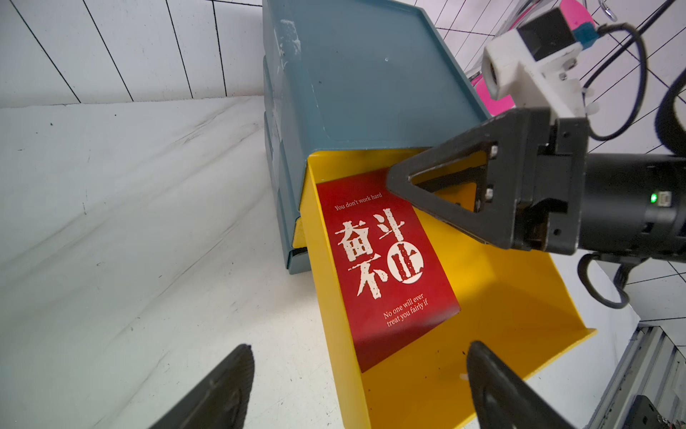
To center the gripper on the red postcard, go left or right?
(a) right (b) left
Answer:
(a) right
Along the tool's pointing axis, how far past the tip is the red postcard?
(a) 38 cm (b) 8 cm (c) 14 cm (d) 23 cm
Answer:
(b) 8 cm
